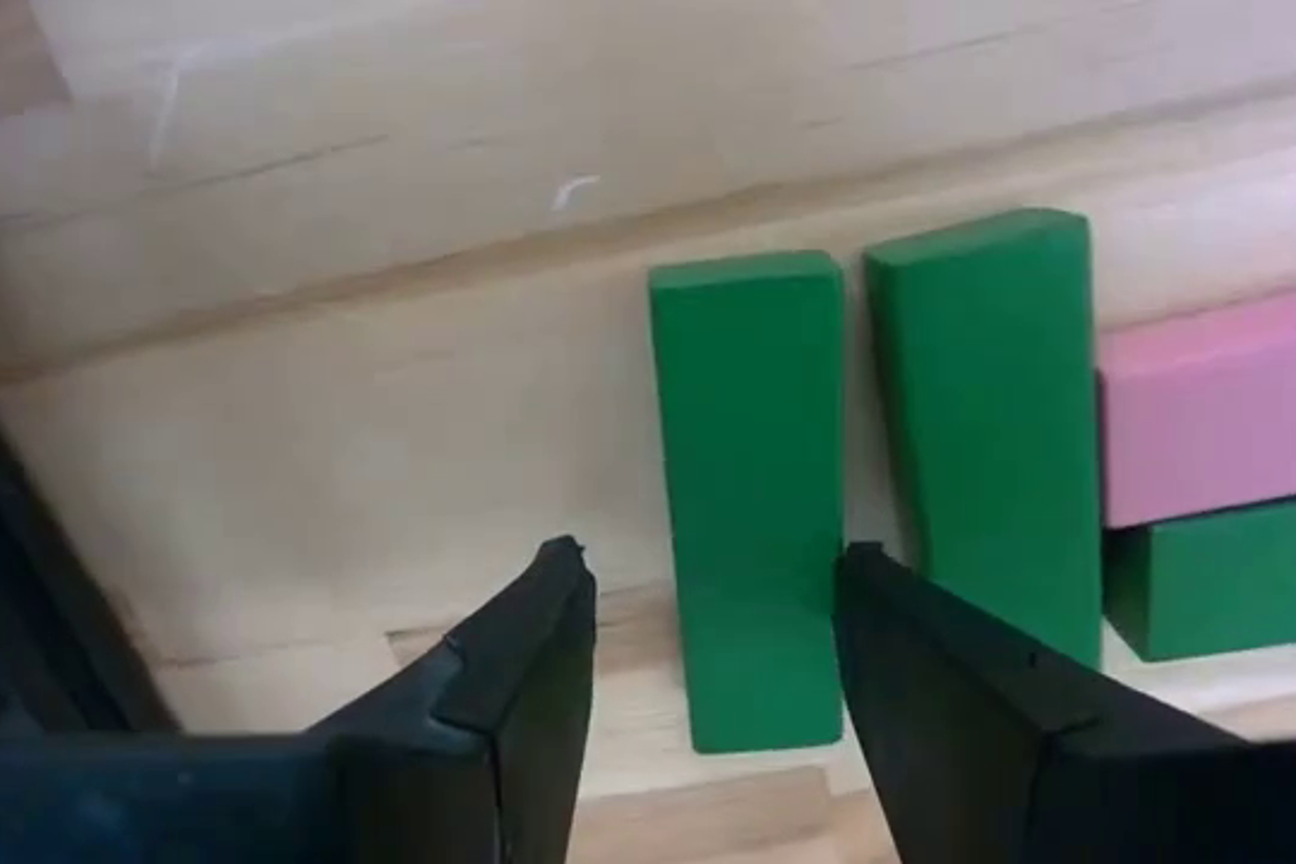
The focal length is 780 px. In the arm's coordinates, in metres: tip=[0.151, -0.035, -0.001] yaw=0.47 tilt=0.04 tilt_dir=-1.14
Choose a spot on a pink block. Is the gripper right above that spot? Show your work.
Pink block: at (1258, 430)
Going straight down, the gripper lands at: (717, 574)
Gap right in the picture ~ 0.068 m
Gap up in the picture ~ 0.023 m
Picture right, in the arm's axes = (cos(yaw), sin(yaw)) = (cos(0.47), sin(0.47)) = (0.892, 0.453)
Picture up, in the arm's axes = (-sin(yaw), cos(yaw)) = (-0.453, 0.892)
Move = gap right * picture right + gap up * picture up = 0.068 * (0.892, 0.453) + 0.023 * (-0.453, 0.892) = (0.050, 0.051) m
Goal = tip + move = (0.151, -0.035) + (0.050, 0.051) = (0.201, 0.016) m
Distance to move = sqrt(0.050**2 + 0.051**2) = 0.071 m
Lined up (within 0.02 m)? 0.071 >= 0.02, so no
